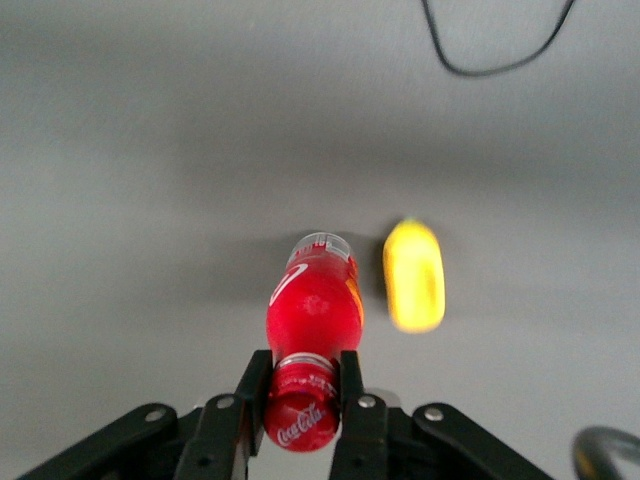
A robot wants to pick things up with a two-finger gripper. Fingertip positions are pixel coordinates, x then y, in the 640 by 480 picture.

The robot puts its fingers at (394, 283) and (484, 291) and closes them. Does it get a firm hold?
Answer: No

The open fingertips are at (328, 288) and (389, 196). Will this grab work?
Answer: No

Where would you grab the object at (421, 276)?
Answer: [[369, 272], [449, 264]]

